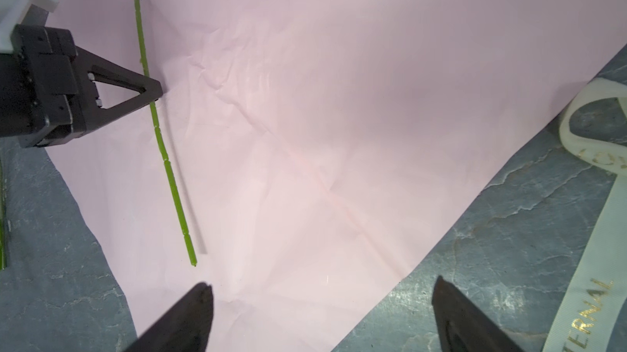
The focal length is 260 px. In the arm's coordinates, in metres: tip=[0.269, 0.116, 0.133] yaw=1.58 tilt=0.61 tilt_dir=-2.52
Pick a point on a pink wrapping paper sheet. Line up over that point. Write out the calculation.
Pink wrapping paper sheet: at (363, 59)
Where the gripper would land: (376, 220)
Offset right in the image: about -0.009 m
Offset up in the image: about 0.120 m
Image right, in the arm's axes = (cos(yaw), sin(yaw)) = (cos(1.58), sin(1.58)) = (-0.009, 1.000)
Image up, in the arm's axes = (-sin(yaw), cos(yaw)) = (-1.000, -0.009)
Move = offset right * image right + offset up * image up = -0.009 * (-0.009, 1.000) + 0.120 * (-1.000, -0.009) = (-0.120, -0.010) m
New position = tip + move = (0.269, 0.116) + (-0.120, -0.010) = (0.149, 0.106) m
Distance to move = sqrt((-0.120)^2 + (-0.010)^2) = 0.120 m
Already lined up (within 0.02 m)? 0.120 >= 0.02, so no
